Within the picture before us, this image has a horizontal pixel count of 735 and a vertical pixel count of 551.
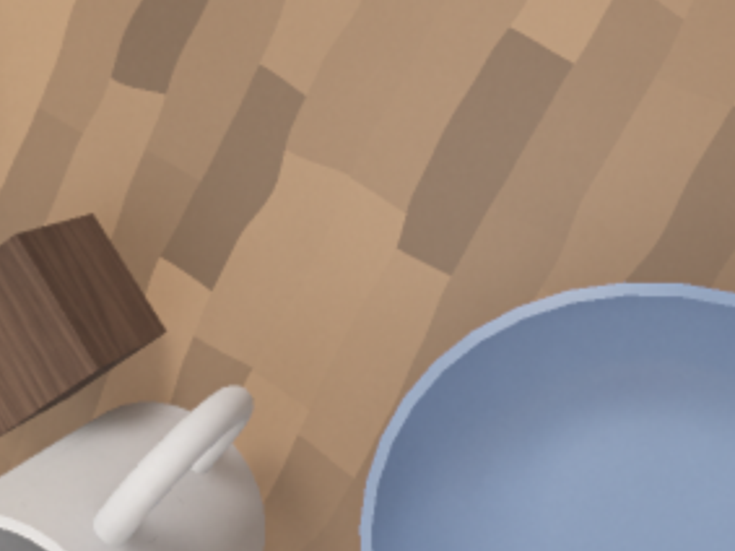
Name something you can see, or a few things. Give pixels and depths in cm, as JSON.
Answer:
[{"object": "bowl", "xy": [686, 541], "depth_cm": 30.7}, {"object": "cube", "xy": [37, 320], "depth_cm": 30.2}]

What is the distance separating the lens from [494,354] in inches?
11.42

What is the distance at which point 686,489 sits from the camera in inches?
11.99

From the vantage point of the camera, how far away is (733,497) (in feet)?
0.990

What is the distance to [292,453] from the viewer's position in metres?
0.337

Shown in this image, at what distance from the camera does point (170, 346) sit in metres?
0.342
